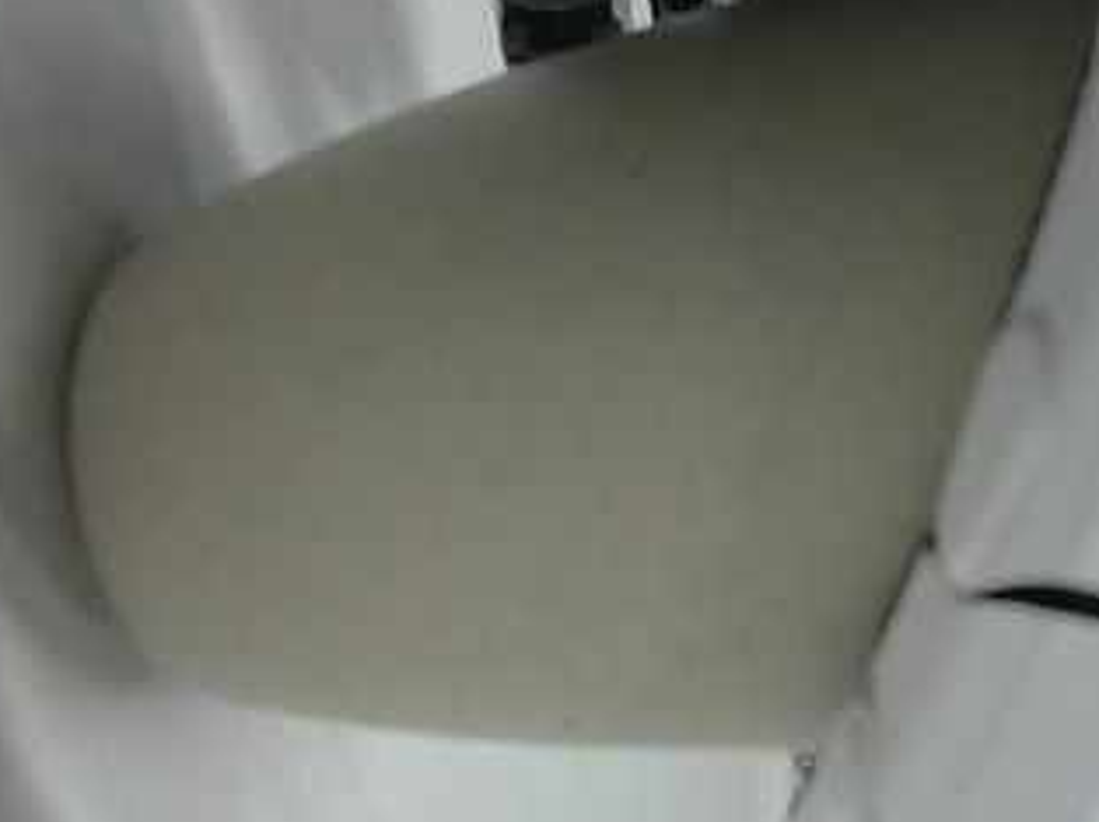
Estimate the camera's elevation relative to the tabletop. 8.8 cm
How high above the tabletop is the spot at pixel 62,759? 0.0 cm
